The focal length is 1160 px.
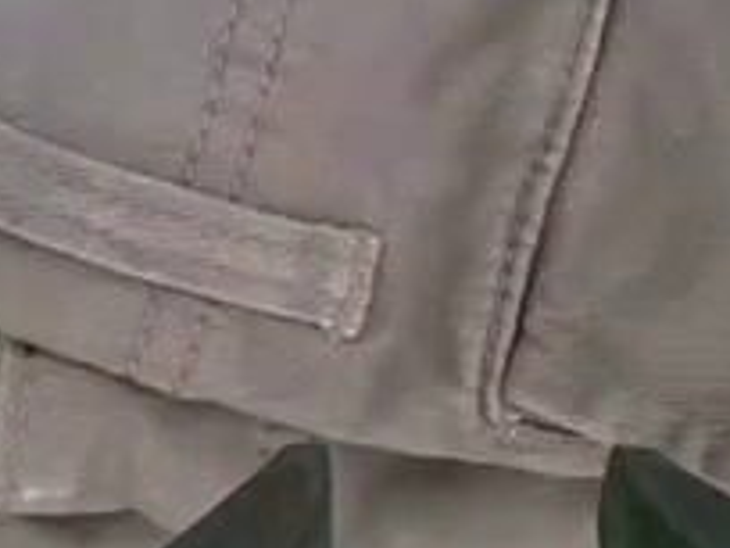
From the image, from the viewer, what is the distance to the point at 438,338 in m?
0.140

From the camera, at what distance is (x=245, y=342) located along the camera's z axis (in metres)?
0.139

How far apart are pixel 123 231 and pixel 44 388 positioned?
0.94 inches

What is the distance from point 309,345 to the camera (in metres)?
0.139

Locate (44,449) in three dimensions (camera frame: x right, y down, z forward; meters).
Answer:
(-0.041, 0.022, 0.144)

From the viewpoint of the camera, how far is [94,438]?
0.475 ft

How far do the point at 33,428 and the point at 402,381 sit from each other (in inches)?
1.84

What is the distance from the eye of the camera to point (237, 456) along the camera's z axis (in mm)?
146

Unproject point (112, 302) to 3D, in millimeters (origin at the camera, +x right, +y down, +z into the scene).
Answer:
(-30, 4, 138)

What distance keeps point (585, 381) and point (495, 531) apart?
0.092 feet

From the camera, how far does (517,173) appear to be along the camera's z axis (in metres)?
0.141

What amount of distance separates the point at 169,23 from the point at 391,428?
0.056 m

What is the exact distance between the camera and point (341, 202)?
14.0 cm

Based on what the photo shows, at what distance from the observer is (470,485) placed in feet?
0.503

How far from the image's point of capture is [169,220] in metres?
0.137

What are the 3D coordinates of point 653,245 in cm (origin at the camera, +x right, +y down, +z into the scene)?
(3.4, -0.3, 14.0)

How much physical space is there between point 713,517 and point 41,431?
0.087 meters

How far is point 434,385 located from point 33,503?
5.4 centimetres
